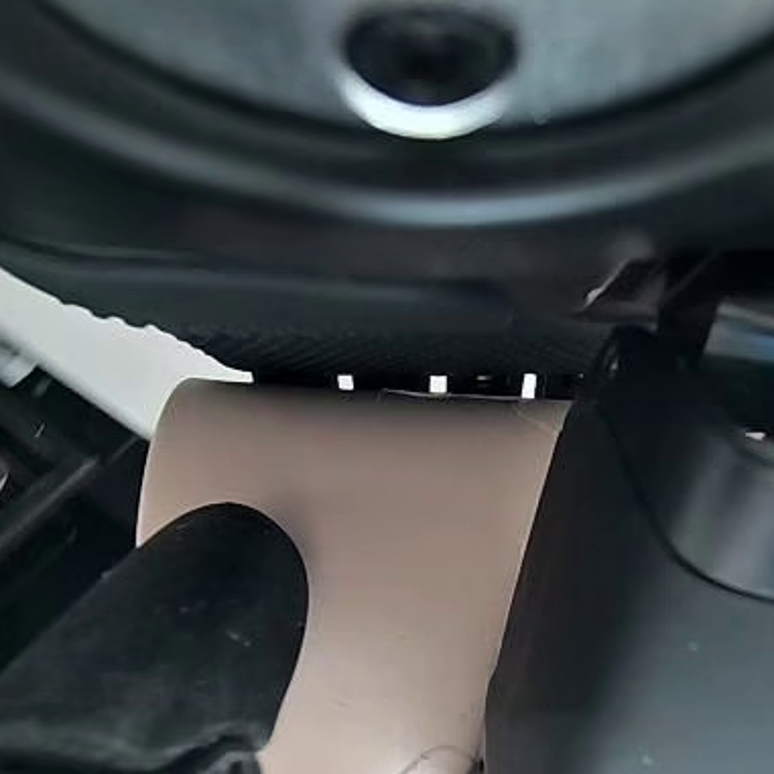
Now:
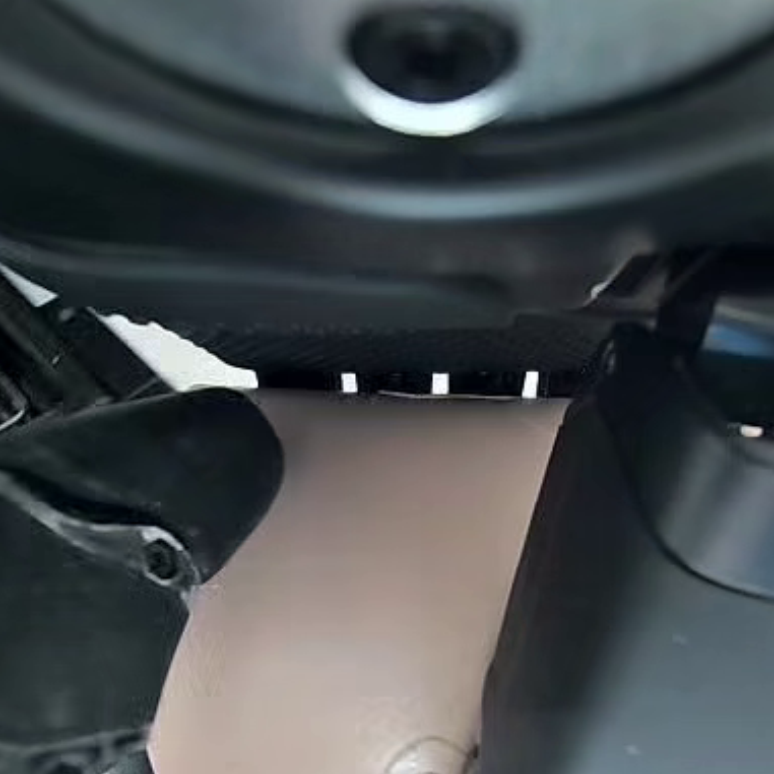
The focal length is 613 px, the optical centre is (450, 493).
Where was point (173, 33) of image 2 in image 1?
on the gripper
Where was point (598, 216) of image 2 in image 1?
on the gripper
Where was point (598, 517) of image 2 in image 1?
on the gripper
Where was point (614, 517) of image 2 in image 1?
on the gripper
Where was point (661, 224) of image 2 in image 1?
on the gripper
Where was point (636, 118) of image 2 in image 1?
on the gripper
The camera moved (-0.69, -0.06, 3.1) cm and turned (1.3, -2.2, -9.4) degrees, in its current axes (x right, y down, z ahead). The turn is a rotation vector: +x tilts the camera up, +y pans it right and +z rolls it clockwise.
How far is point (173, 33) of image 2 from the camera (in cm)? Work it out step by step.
Same point in image 1: it moves with the camera, so can't triangulate
Depth ≈ 4.2 cm
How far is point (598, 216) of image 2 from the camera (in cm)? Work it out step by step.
Same point in image 1: it moves with the camera, so can't triangulate
Depth ≈ 5.1 cm
